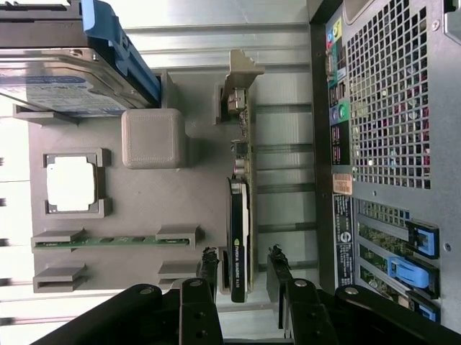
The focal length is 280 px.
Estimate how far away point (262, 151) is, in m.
0.28
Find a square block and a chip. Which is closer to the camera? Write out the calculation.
Square block: pixel (154, 138), depth: about 13.4 cm
Chip: pixel (70, 183), depth: about 25.5 cm
Depths: 13.4 < 25.5
Closer to the camera: square block
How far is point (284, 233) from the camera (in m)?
0.28
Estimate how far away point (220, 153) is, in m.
0.28
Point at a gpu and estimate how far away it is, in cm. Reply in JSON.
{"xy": [238, 215], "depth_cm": 20.1}
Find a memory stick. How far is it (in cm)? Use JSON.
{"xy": [109, 240], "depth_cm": 25.9}
